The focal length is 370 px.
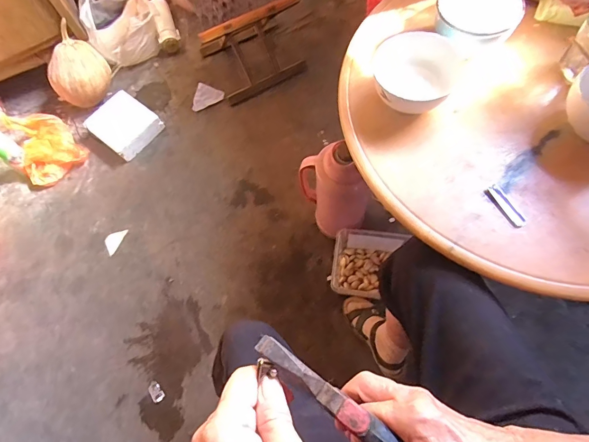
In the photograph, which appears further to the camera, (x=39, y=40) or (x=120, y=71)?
(x=120, y=71)

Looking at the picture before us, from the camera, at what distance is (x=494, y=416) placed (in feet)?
1.23

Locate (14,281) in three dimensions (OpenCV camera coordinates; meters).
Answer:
(-0.782, 0.169, 1.037)

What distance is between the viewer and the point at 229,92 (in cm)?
118.0

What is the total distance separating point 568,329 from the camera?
896 mm

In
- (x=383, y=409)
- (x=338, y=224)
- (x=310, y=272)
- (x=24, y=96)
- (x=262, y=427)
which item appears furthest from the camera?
(x=24, y=96)

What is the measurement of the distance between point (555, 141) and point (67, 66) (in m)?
1.19

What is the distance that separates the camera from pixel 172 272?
3.278 ft

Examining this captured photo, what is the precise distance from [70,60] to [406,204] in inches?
41.55

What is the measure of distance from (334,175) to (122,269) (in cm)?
64.7

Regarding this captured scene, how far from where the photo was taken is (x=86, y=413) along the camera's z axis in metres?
0.90

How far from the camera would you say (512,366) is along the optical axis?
1.331 ft

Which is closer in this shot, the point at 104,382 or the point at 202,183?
the point at 104,382

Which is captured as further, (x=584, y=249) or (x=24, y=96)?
(x=24, y=96)

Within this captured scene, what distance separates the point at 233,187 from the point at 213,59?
479mm

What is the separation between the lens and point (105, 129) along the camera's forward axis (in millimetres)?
1114

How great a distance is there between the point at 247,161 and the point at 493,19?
2.331ft

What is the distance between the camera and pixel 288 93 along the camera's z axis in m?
1.14

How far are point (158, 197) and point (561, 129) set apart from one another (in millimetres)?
951

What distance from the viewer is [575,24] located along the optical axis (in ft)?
1.80

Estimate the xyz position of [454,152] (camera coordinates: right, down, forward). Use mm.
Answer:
(224, -96, 521)

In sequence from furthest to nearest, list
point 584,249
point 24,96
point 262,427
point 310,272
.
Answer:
1. point 24,96
2. point 310,272
3. point 584,249
4. point 262,427

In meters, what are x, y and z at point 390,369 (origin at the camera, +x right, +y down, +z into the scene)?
(0.204, 0.313, 0.786)
